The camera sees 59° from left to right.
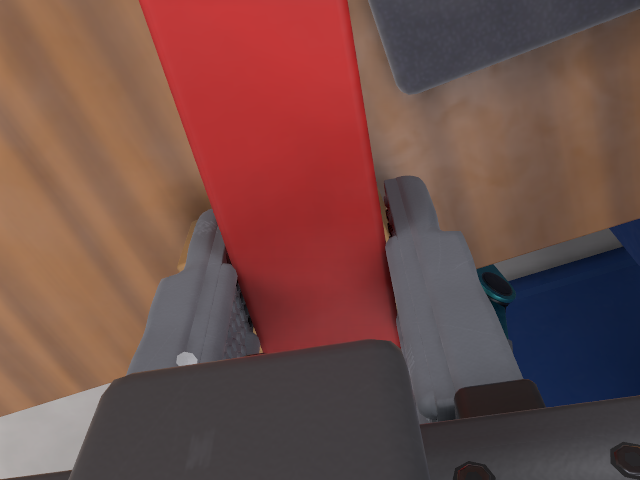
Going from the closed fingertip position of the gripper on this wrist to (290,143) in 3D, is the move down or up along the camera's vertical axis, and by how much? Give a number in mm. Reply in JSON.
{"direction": "up", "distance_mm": 18}

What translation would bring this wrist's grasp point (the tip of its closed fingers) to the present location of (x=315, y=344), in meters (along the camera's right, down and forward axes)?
(0.000, 0.028, -0.016)

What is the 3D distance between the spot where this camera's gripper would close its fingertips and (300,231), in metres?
0.04

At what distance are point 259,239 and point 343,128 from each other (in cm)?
3.2

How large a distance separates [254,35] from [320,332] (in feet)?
0.24

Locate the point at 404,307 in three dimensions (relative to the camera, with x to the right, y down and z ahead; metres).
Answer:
(0.016, 0.013, 0.107)

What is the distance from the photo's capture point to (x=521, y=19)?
0.28 m

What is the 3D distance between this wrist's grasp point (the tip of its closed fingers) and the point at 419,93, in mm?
187

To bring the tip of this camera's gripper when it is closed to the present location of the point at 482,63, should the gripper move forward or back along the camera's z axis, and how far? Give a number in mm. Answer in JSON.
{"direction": "forward", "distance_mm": 132}

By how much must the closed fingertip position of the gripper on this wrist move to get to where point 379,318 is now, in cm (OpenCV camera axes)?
(1.5, 2.1, -2.1)

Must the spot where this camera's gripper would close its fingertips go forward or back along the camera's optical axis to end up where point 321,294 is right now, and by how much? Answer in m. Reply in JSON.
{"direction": "back", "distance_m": 0.025}

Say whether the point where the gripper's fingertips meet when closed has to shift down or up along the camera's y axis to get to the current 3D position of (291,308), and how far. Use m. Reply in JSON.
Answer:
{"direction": "down", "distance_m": 0.018}

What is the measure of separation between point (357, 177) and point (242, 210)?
2.6 centimetres

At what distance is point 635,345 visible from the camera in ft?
3.96

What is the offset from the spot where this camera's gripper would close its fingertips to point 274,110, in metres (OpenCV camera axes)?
(-0.008, -0.023, -0.050)

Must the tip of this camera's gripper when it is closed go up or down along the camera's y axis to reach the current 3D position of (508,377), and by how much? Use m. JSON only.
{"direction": "down", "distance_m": 0.023}

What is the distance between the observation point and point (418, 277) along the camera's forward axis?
0.11m

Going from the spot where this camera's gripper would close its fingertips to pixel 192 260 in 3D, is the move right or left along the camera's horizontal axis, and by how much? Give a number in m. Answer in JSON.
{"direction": "left", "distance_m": 0.029}

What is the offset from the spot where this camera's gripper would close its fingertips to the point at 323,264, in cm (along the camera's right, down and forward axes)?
(0.2, 0.7, -3.0)

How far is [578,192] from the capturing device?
13.91 inches
